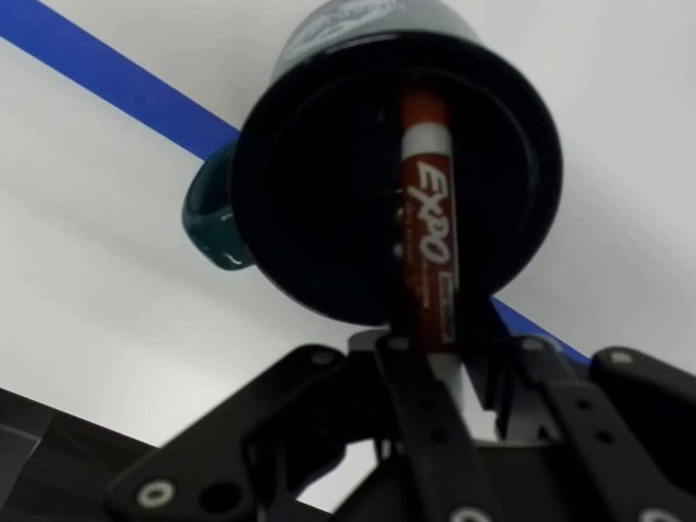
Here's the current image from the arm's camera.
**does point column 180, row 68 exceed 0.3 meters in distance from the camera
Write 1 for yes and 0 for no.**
0

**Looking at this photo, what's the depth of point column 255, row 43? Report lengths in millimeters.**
222 millimeters.

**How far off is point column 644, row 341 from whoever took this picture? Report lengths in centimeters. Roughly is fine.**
33 centimeters.

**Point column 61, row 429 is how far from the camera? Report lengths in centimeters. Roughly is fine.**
137 centimeters.

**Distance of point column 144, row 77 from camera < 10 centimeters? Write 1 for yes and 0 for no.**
0

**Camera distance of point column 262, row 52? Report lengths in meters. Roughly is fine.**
0.22 meters.

